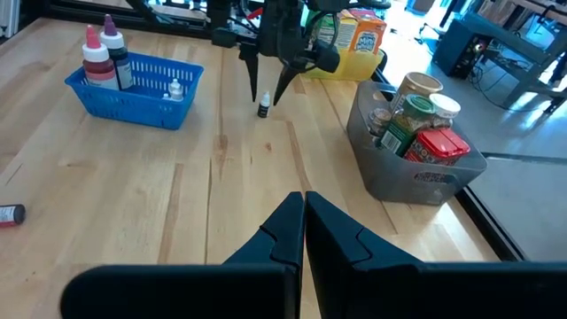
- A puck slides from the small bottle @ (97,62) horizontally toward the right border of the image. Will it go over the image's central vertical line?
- Yes.
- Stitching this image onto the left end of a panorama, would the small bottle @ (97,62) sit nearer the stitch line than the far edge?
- No.
